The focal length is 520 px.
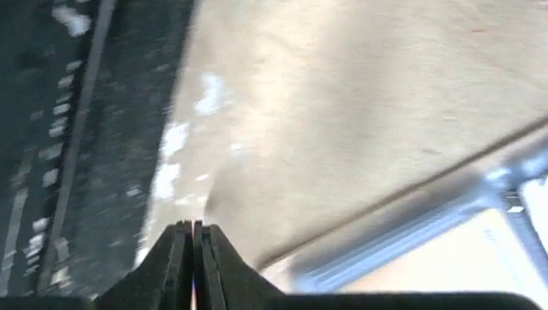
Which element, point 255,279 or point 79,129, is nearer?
point 255,279

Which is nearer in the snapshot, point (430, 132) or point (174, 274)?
point (174, 274)

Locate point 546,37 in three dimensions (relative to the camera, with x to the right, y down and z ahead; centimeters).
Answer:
(7.7, -3.4, 15.8)

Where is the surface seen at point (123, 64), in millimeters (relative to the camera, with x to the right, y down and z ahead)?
(-49, -29, 163)

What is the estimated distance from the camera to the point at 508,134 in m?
0.164

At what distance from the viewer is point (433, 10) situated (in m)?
0.157

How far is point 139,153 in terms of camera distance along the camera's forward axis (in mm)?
168

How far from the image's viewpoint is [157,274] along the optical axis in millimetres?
96

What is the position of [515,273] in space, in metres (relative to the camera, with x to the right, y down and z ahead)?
(0.073, 0.036, 0.173)

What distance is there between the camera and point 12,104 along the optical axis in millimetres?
161

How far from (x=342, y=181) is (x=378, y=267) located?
1.16 inches

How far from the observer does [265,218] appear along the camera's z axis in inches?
6.73

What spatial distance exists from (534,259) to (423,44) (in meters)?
0.074

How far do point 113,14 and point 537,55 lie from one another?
12.8 cm

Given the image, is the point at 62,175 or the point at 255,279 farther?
the point at 62,175

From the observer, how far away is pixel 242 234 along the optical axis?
0.172 meters

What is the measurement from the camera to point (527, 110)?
16.2cm

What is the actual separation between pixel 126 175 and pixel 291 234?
0.058 m

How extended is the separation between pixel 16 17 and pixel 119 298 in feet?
0.376

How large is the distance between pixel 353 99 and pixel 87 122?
86 mm

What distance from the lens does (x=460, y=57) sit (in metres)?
0.159
